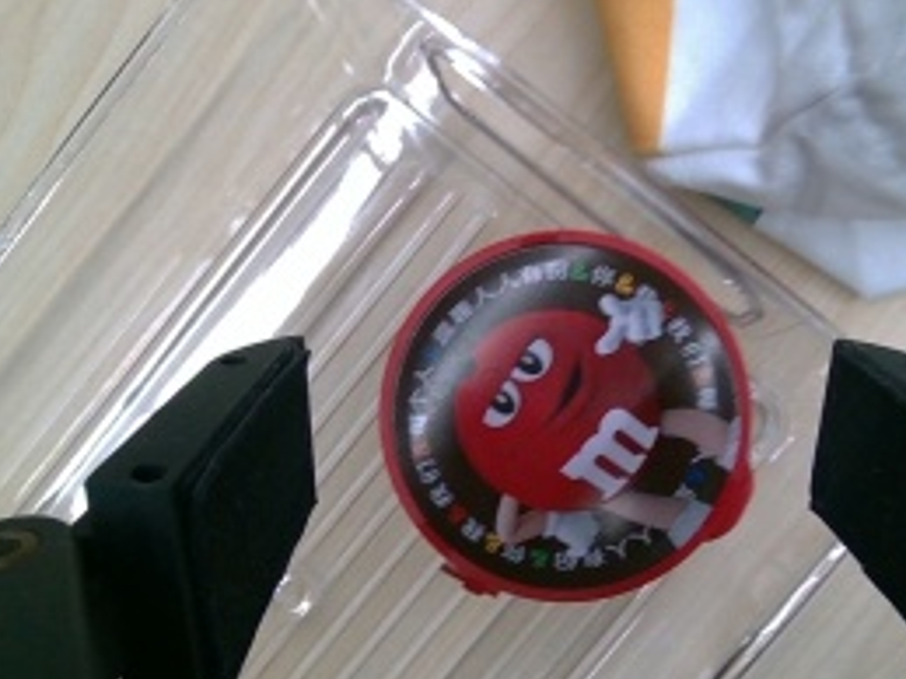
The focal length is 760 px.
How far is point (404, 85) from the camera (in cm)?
21.5
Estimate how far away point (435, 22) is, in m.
0.215
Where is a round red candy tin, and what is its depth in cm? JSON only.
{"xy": [564, 411], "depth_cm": 12.9}
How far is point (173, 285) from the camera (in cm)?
22.0
